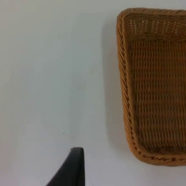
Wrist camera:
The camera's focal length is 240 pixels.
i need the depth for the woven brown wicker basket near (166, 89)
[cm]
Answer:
46.6
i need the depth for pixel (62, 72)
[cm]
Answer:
47.1
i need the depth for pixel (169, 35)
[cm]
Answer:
51.2
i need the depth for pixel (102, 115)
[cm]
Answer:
43.9
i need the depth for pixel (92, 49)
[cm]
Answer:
50.2
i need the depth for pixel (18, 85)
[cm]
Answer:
45.0
